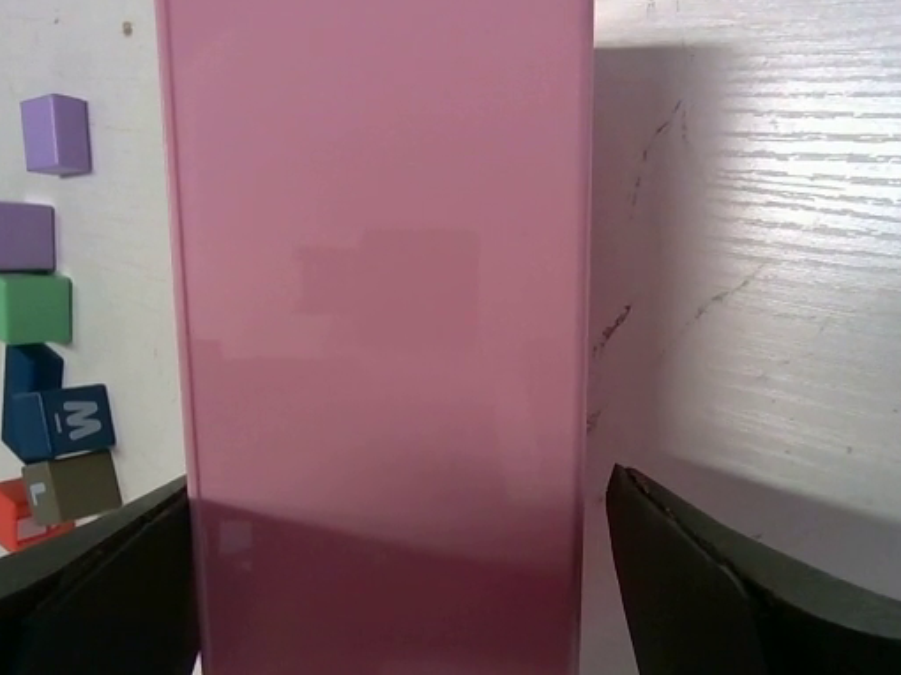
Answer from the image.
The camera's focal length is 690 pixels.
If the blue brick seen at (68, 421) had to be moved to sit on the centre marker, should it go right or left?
Right

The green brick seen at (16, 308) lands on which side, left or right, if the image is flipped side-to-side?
Right

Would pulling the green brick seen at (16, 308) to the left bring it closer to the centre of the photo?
No

